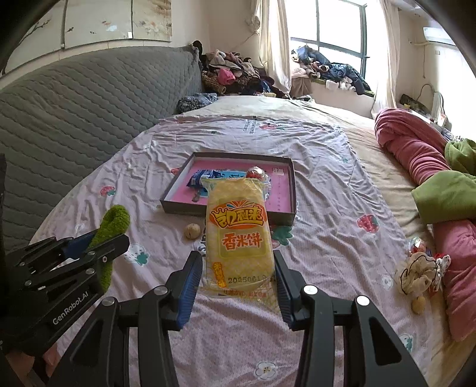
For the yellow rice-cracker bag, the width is 39 mm.
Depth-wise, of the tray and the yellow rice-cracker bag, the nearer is the yellow rice-cracker bag.
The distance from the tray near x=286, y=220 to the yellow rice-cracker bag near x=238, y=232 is 277 mm.
